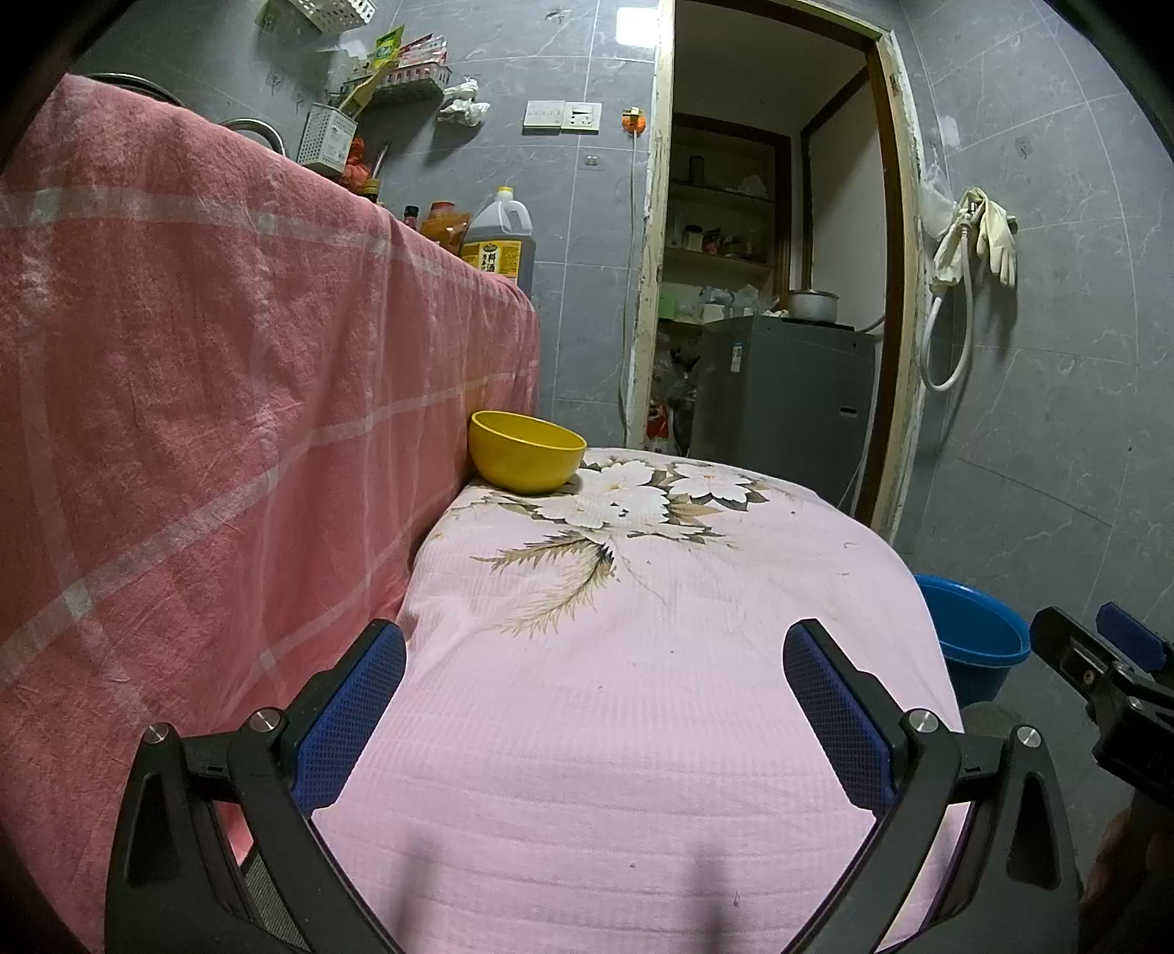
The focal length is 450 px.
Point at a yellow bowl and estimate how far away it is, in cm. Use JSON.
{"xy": [523, 455], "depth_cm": 46.4}
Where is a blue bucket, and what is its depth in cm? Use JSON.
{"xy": [960, 610], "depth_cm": 50.6}
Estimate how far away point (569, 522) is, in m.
0.42
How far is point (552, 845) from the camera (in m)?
0.13
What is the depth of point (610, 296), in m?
0.89
